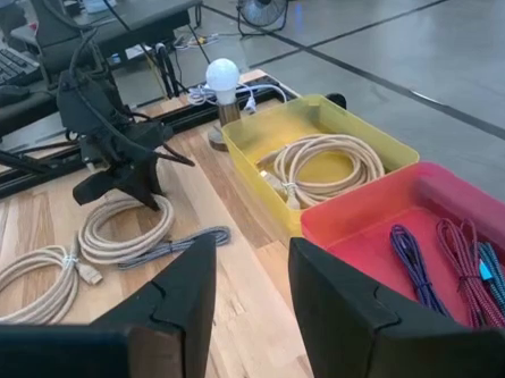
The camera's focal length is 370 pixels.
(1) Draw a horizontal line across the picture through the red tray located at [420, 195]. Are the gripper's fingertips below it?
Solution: yes
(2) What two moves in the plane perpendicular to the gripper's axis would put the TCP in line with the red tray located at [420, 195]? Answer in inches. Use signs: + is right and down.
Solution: (9.4, 4.5)
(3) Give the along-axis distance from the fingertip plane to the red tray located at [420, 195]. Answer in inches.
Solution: 13.2
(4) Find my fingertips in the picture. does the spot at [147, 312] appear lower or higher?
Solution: lower
